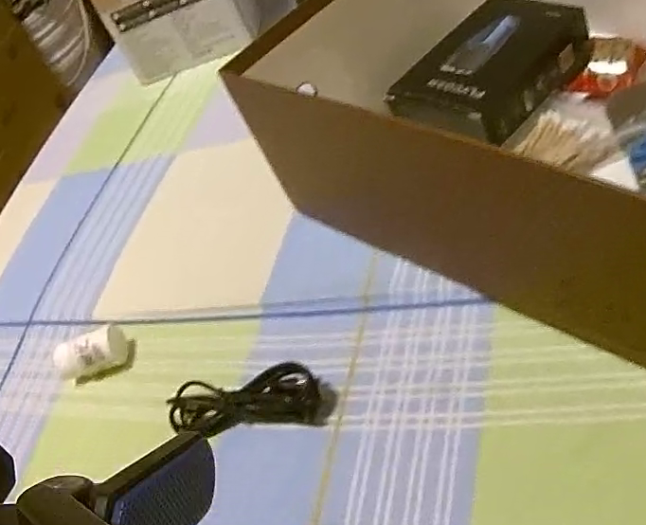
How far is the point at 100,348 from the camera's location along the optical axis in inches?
17.45

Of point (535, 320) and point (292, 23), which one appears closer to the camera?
point (535, 320)

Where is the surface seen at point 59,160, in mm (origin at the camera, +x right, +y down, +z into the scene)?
(-272, -102, 687)

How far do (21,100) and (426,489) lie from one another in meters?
1.360

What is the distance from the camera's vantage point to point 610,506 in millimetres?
271

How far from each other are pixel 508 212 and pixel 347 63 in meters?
0.213

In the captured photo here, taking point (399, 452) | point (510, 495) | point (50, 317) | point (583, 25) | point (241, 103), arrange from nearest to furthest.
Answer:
point (510, 495), point (399, 452), point (241, 103), point (583, 25), point (50, 317)

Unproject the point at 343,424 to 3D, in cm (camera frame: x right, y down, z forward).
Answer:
(0.9, 8.3, 35.8)

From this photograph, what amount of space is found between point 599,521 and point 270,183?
0.334 meters

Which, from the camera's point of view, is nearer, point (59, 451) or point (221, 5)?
point (59, 451)

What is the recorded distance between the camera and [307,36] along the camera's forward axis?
0.432 meters

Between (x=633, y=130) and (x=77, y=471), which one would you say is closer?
(x=633, y=130)

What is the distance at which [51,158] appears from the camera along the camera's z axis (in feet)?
2.286

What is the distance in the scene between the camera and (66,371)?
0.452 m

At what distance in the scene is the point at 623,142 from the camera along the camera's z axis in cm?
34.7

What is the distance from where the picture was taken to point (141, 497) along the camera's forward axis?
10.6cm

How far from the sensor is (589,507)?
0.275 metres

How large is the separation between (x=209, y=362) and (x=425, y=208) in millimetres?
168

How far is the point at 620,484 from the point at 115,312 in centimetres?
35.7

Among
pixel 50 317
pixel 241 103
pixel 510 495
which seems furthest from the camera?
pixel 50 317

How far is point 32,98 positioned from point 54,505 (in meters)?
1.521

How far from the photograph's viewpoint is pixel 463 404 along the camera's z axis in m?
0.337

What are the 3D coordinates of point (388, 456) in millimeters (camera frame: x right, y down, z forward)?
(30, 94, 335)
